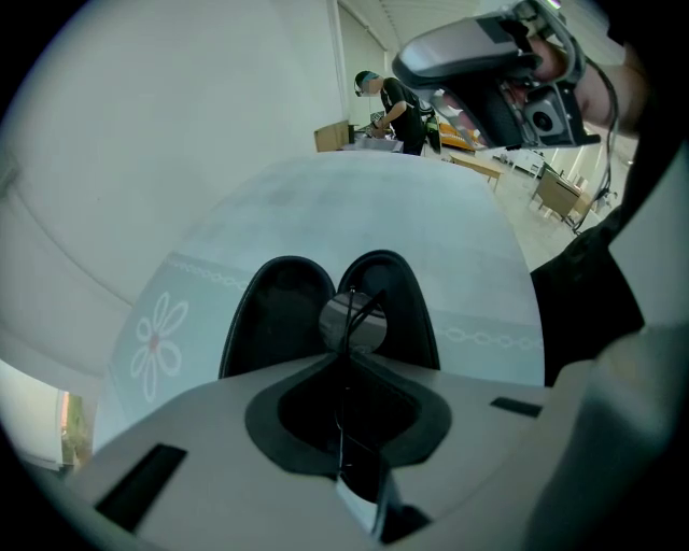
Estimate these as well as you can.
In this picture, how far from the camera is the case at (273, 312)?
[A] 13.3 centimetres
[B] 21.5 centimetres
A

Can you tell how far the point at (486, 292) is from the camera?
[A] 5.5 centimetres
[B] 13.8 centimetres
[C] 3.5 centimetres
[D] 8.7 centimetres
B

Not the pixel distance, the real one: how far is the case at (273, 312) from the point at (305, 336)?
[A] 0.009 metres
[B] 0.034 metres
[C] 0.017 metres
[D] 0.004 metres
B

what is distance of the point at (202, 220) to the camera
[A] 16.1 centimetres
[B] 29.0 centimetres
B

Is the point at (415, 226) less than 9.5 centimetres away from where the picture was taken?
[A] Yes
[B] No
B

